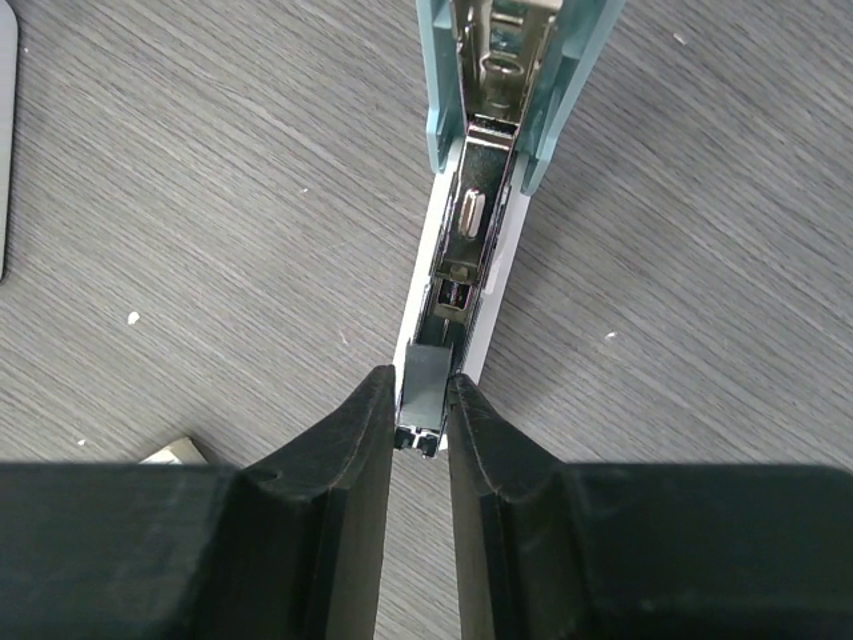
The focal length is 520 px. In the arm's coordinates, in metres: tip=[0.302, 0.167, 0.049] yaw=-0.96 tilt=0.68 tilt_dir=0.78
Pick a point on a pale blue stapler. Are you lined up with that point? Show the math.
Pale blue stapler: at (508, 63)
Where the gripper would land if it went straight down: (418, 382)
Gap right in the image ~ 0.021 m
Gap up in the image ~ 0.073 m
Image right, in the arm's axes = (cos(yaw), sin(yaw)) = (cos(-0.96), sin(-0.96)) = (0.574, -0.819)
Image up, in the arm's axes = (-sin(yaw), cos(yaw)) = (0.819, 0.574)
Move = gap right * image right + gap up * image up = 0.021 * (0.574, -0.819) + 0.073 * (0.819, 0.574) = (0.072, 0.025) m
Goal = tip + move = (0.302, 0.167) + (0.072, 0.025) = (0.374, 0.192) m
Distance to move = sqrt(0.072**2 + 0.025**2) = 0.076 m
Lined up (within 0.02 m)? 0.076 >= 0.02, so no
